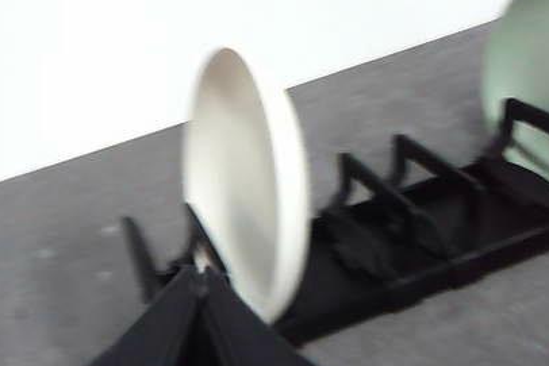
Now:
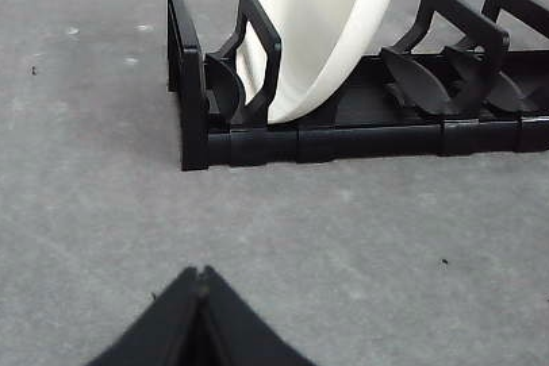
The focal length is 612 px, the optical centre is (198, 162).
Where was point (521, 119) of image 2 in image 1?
[449, 262]
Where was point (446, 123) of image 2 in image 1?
[389, 285]
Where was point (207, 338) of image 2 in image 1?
on the gripper
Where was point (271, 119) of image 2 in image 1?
hidden
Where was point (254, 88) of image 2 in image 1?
hidden
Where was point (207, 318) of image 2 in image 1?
on the gripper
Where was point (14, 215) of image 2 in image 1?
out of view
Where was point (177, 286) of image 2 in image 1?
on the gripper
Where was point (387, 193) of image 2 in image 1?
out of view
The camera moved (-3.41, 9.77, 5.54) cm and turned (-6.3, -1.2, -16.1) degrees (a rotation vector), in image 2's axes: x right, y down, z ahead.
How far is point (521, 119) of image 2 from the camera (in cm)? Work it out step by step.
In image 1: (449, 262)
Lens distortion: small
With the camera's turn undone = (449, 262) rotated by (6.3, 1.2, 16.1) degrees = (431, 262)
Parallax in y = 262 - 119 = 143 px
Pixels from centre = 262 - 162 = 100 px
Depth = (focal length * move down - pixels from centre * move ahead) / parallax = (612 * 9.77 - 100 * 5.54) / 143 = (5979.24 - 554) / 143 = 5425.24 / 143 = 37.9 cm
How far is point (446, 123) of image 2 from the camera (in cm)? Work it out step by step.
In image 1: (389, 285)
Lens distortion: small
With the camera's turn undone = (389, 285) rotated by (6.3, 1.2, 16.1) degrees = (367, 267)
Parallax in y = 267 - 123 = 144 px
Pixels from centre = 267 - 162 = 105 px
Depth = (focal length * move down - pixels from centre * move ahead) / parallax = (612 * 9.77 - 105 * 5.54) / 144 = (5979.24 - 581.7) / 144 = 5397.54 / 144 = 37.5 cm
